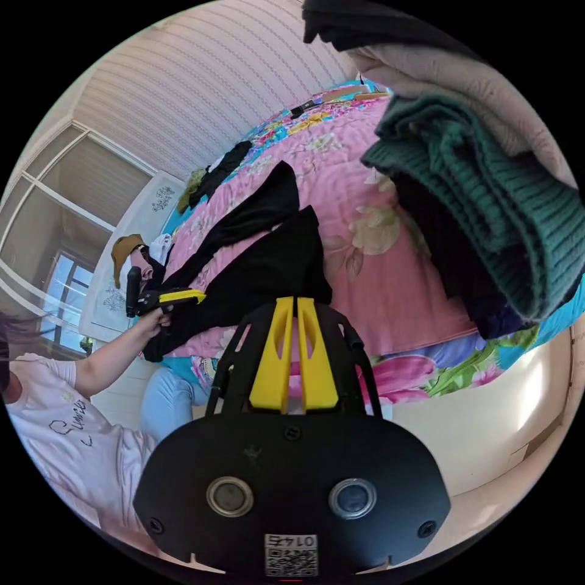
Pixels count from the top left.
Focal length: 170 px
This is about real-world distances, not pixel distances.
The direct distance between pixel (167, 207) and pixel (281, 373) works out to 197 cm.
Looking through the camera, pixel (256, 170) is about 48 cm away.
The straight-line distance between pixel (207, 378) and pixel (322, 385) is 34 cm.
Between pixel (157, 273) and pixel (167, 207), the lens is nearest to pixel (157, 273).
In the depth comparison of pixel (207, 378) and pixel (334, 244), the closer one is pixel (334, 244).
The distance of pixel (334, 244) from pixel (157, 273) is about 85 cm.
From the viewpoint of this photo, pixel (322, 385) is 6 cm away.
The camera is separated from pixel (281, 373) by 7 cm.
